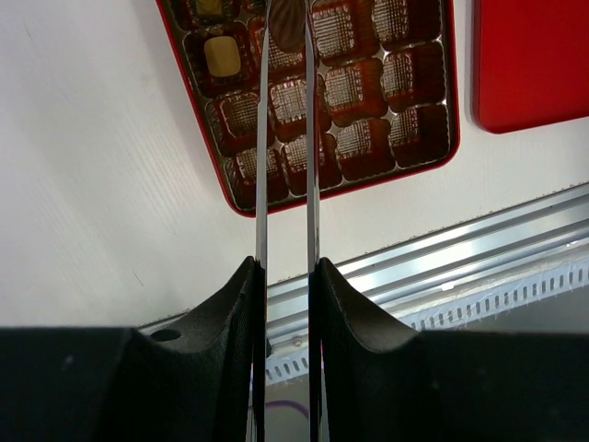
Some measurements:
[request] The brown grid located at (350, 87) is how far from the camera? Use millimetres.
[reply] About 290 mm.
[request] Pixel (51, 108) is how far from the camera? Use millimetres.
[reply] About 285 mm.
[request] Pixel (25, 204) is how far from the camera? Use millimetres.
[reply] About 314 mm.
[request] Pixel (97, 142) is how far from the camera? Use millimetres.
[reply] About 298 mm.
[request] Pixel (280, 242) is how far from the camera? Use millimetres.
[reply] About 354 mm.
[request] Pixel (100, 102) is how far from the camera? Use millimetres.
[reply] About 287 mm.
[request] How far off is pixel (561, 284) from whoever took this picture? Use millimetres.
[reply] Around 410 mm.
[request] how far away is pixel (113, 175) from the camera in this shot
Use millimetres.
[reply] About 311 mm from the camera.
